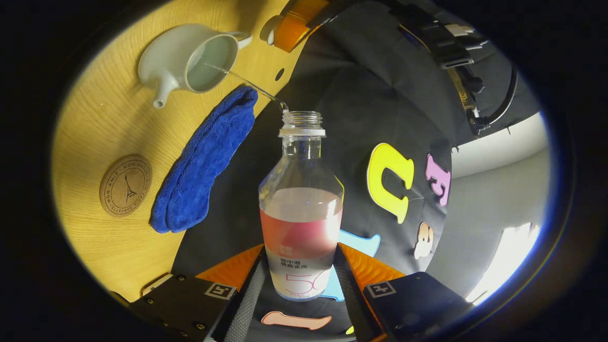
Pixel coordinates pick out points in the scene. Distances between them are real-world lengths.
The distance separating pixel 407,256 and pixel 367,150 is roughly 0.625 m.
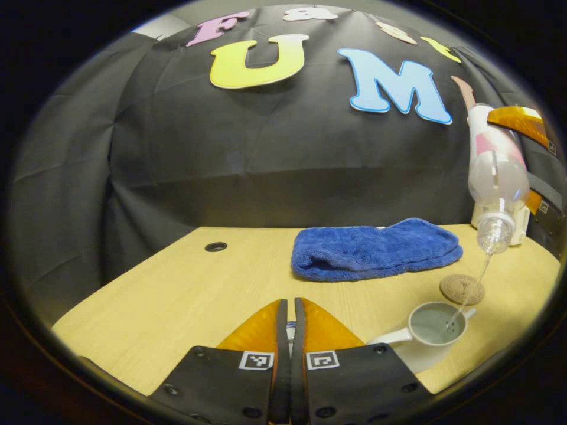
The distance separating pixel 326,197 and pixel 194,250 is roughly 0.389 m.
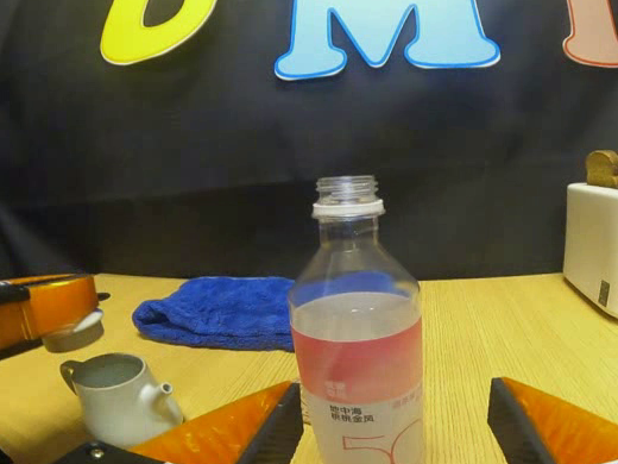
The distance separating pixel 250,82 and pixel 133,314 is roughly 0.436 m.
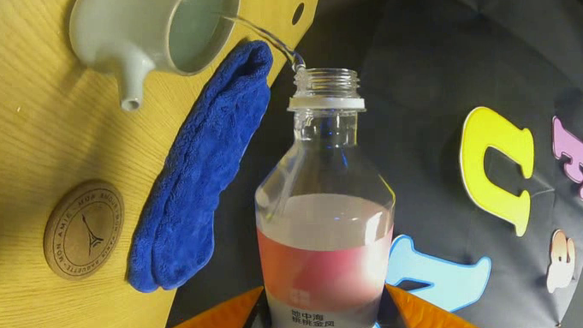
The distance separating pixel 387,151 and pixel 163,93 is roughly 0.454 m.
